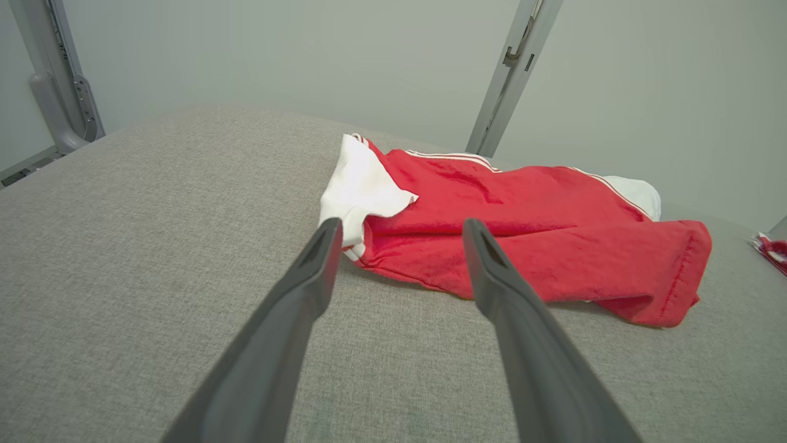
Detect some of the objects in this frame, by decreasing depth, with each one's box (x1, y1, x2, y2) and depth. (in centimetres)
- grey metal frame: [466, 0, 563, 158]; 60.9 cm
- red cloth: [354, 142, 711, 327]; 24.7 cm

